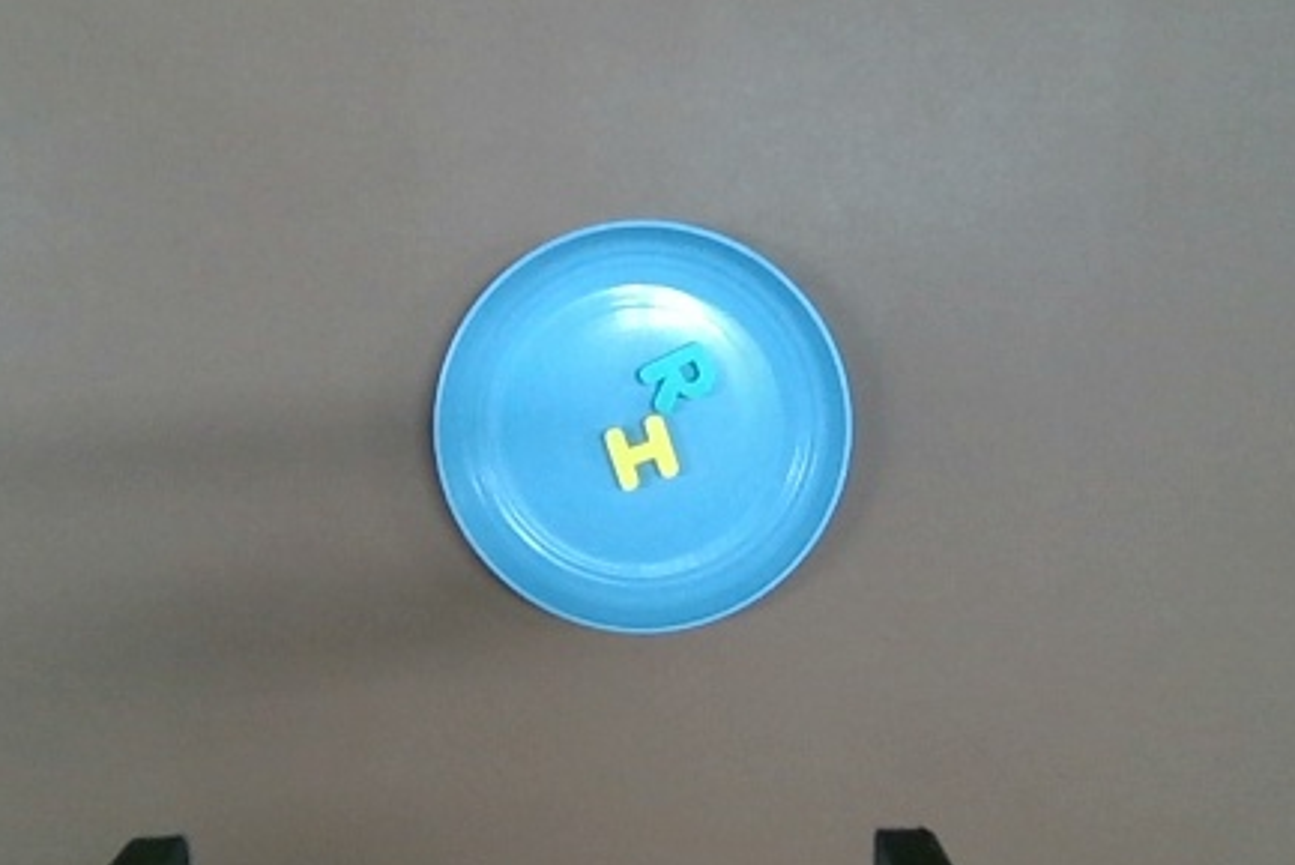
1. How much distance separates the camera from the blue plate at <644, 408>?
~56.3 cm
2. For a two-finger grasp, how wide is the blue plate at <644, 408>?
~19.7 cm
